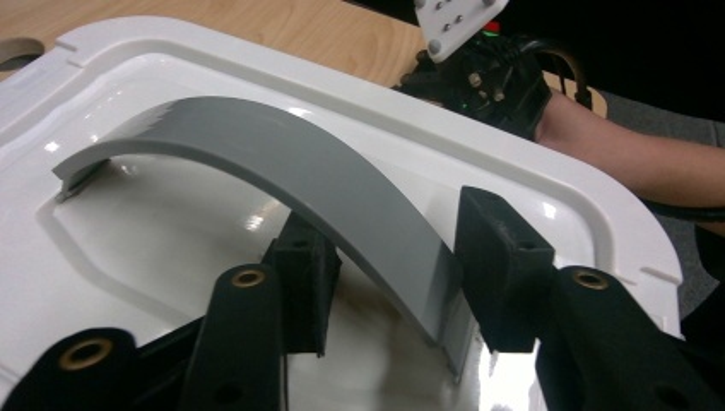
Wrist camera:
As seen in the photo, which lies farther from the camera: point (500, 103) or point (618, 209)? Point (500, 103)
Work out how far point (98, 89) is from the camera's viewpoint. About 15.2 centimetres
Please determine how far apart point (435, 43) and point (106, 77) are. About 15.7 centimetres
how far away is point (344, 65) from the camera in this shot About 36.7 centimetres
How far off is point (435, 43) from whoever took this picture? About 19.9 centimetres
